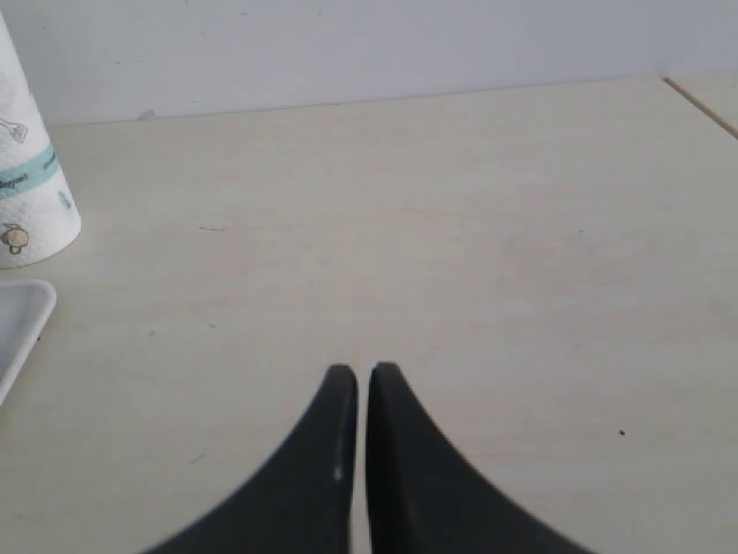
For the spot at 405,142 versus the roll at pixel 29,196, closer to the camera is the roll at pixel 29,196.
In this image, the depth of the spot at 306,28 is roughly 60.7 cm.
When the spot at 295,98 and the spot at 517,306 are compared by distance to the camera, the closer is the spot at 517,306.
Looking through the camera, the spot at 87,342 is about 37.4 cm away.
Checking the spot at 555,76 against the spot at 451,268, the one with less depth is the spot at 451,268.
